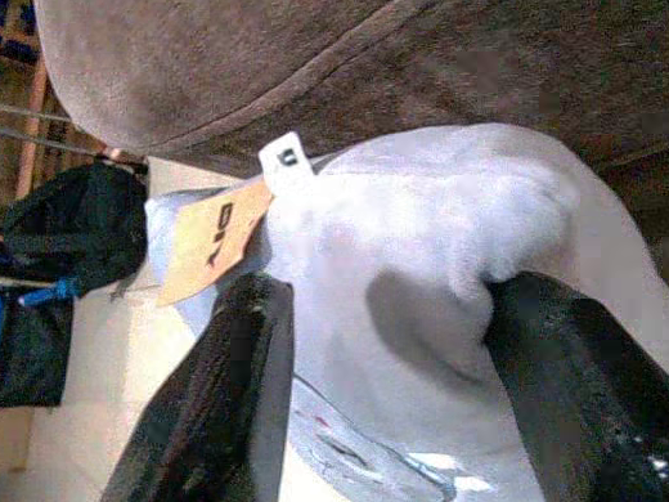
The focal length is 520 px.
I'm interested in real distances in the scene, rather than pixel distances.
Please compute the straight-line distance between the point at (517, 210) and the point at (359, 279). Roughly is fine. Use a full sentence.
Answer: Going straight from the point at (517, 210) to the point at (359, 279) covers 40 millimetres.
Please compute the straight-line distance between the point at (441, 44) and the point at (591, 99). Roughly is fine. Use a full sentence.
Answer: Going straight from the point at (441, 44) to the point at (591, 99) covers 71 millimetres.
Please compute the straight-line distance between the point at (613, 390) and the point at (625, 21). Roughly is fine. Use a full sentence.
Answer: Going straight from the point at (613, 390) to the point at (625, 21) covers 124 millimetres.
Find the depth of the point at (625, 21). Roughly is fine. Use a full sentence.
Answer: Seen from the camera, the point at (625, 21) lies at a depth of 142 millimetres.
Depth reading at the point at (441, 44)? Roughly is fine. Use a full sentence.
Answer: The camera sees the point at (441, 44) at a depth of 152 millimetres.
The point at (613, 390) or the point at (359, 279), farther from camera? Use a full sentence.
Answer: Looking at the point at (613, 390) and the point at (359, 279), the one further back is the point at (359, 279).
Do you think the point at (517, 210) or the point at (591, 99) is closer to the camera? Use a full sentence.
Answer: Between the point at (517, 210) and the point at (591, 99), the one that comes first in depth is the point at (517, 210).
How far is the point at (417, 492) from me, looking through this camera? Roughly is fine. Use a full sentence.
Answer: The photo places the point at (417, 492) at a depth of 172 millimetres.
